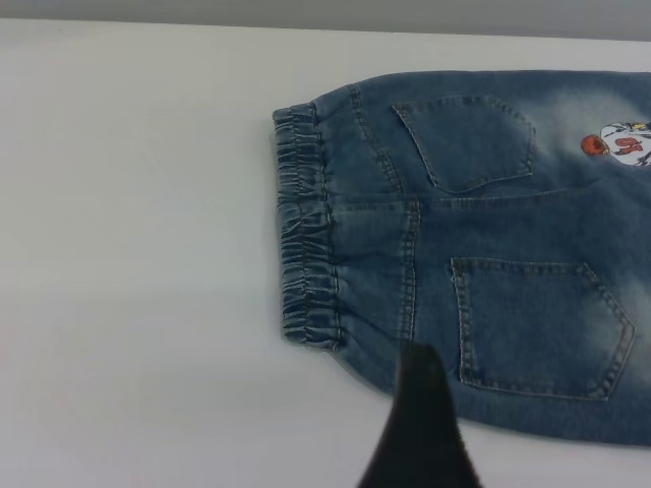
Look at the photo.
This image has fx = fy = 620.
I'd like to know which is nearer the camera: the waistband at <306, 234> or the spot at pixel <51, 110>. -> the waistband at <306, 234>
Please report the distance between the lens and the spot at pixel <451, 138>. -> 59.1 centimetres
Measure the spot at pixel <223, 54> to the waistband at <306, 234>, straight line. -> 27.9 centimetres
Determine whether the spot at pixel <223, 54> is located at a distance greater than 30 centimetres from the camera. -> yes
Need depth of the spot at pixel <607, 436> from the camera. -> 45.2 centimetres
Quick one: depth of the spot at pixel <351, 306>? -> 49.1 centimetres
